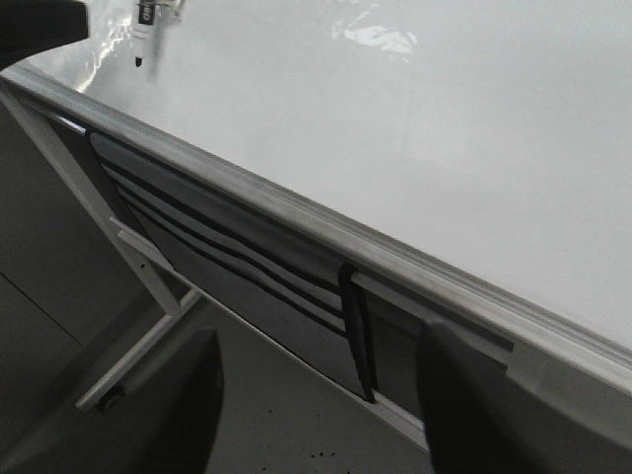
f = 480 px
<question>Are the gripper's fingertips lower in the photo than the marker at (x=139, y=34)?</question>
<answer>yes</answer>
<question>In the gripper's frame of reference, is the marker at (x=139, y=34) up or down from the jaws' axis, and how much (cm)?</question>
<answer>7.8cm up</answer>
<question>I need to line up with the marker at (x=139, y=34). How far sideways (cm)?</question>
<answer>13.1cm left</answer>
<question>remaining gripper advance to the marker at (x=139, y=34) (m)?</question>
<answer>0.295m</answer>
